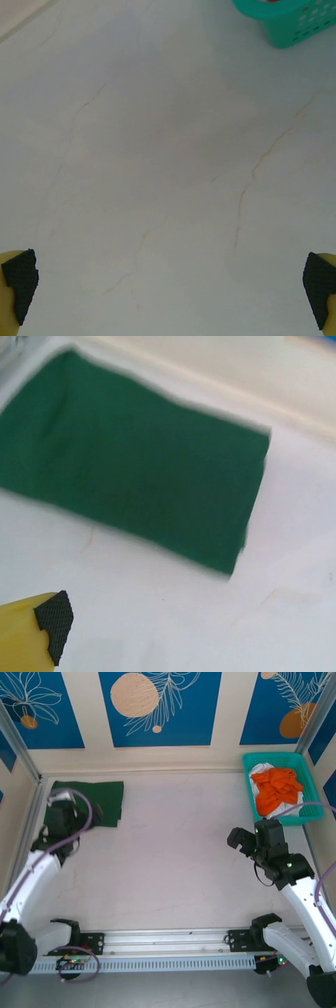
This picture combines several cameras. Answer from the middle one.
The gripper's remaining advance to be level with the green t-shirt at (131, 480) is 24.3 centimeters.
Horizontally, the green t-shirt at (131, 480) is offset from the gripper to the left.
